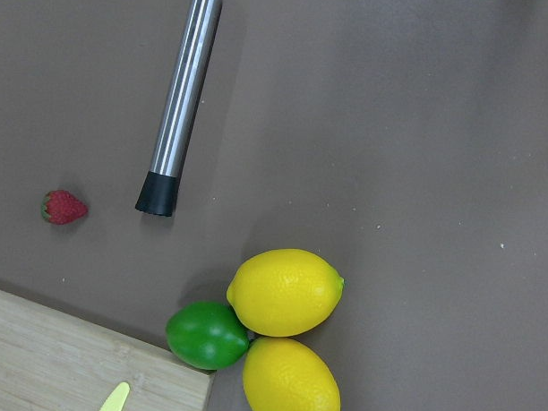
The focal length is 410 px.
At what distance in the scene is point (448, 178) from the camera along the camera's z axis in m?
0.336

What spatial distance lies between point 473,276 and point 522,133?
0.120 m

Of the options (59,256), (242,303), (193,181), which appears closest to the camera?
(242,303)

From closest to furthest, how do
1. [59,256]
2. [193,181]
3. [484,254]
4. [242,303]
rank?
[242,303] → [484,254] → [193,181] → [59,256]

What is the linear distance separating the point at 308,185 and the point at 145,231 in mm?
157

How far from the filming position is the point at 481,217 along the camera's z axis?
33.1 centimetres

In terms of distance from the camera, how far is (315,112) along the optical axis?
1.164ft

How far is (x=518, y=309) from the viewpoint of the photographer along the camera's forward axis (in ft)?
1.075

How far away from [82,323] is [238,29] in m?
0.304

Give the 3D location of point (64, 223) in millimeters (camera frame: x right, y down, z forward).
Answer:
(-193, 16, 382)

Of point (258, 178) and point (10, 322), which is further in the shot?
point (10, 322)

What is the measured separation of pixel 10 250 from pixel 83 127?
14.4 cm

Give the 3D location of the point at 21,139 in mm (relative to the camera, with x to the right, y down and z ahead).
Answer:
(-248, -65, 409)

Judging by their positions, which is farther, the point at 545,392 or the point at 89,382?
the point at 89,382

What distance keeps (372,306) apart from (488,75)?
21.0 centimetres

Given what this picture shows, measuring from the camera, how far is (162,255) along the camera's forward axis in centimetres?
38.3

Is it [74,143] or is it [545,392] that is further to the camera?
[74,143]

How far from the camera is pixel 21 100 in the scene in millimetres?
408

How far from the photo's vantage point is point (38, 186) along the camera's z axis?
1.332ft

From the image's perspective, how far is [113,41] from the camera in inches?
15.29

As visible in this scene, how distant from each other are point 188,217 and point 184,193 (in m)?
0.021

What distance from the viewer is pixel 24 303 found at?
0.398m

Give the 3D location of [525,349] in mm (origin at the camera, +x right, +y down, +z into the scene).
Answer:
(201, 115, 327)
